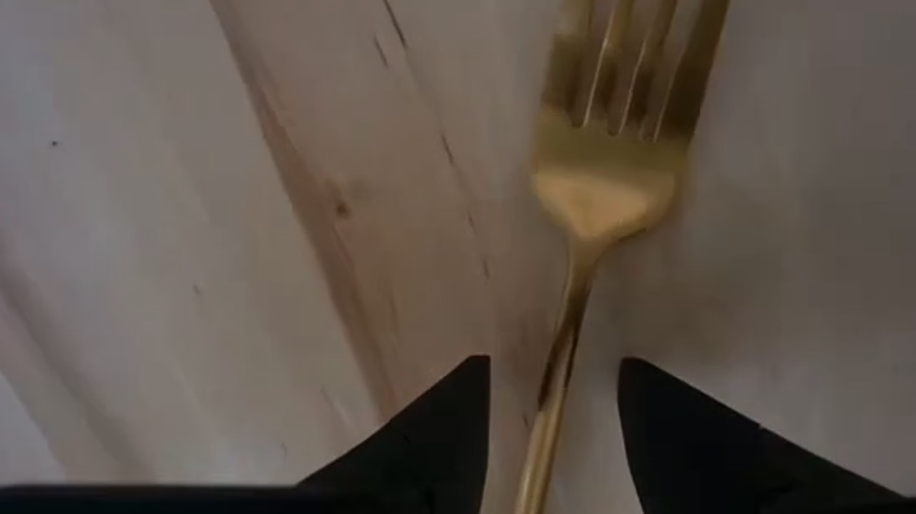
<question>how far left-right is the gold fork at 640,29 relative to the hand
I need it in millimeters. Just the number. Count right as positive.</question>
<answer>11</answer>
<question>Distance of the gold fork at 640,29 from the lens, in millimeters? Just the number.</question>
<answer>92</answer>
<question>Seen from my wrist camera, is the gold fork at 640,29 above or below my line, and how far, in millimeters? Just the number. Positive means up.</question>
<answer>66</answer>
